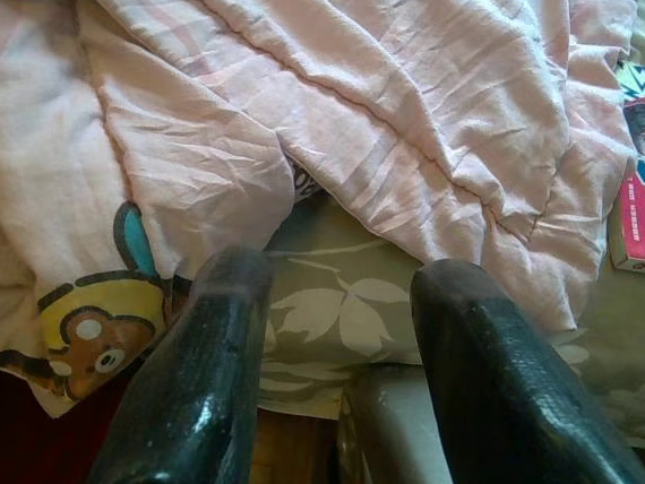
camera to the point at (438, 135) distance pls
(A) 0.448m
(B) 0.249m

B

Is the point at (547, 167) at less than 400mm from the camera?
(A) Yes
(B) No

A

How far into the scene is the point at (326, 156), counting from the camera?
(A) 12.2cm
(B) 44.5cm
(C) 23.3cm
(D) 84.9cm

C

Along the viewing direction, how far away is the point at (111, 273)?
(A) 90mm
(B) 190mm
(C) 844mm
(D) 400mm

B

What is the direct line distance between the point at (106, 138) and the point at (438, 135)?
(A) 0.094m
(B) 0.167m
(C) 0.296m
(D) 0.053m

B

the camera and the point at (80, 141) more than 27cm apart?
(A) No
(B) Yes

A

